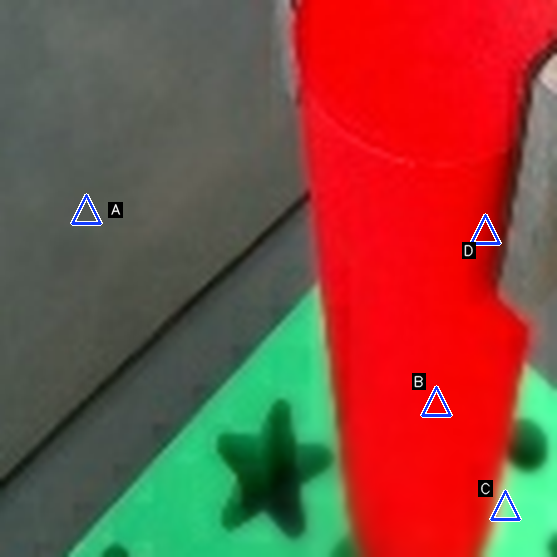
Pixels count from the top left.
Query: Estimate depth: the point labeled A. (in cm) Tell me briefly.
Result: Somewhere near 44.4 centimetres.
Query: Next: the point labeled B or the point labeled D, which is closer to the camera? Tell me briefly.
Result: The point labeled D is nearer the lens.
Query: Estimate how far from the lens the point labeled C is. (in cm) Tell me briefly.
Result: 34.7 centimetres from the camera.
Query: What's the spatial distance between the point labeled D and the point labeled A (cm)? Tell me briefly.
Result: approx 34.0 centimetres
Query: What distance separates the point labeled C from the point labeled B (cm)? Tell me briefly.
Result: approx 20.0 centimetres
